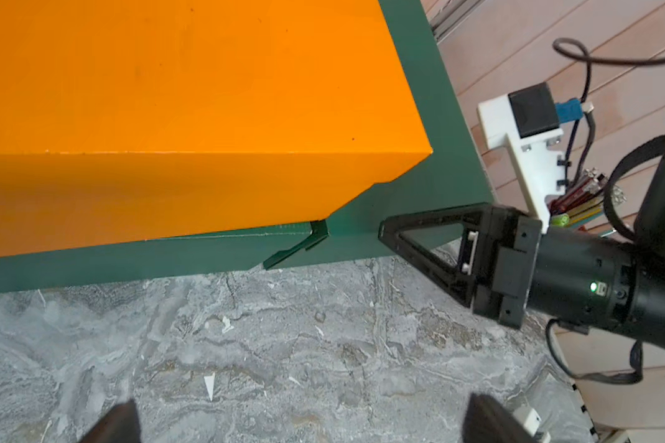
* **offset from gripper axis to the orange box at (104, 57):** 7.7 cm left and 5.4 cm up
* **the orange box approach depth from fingertips:** 10.0 cm
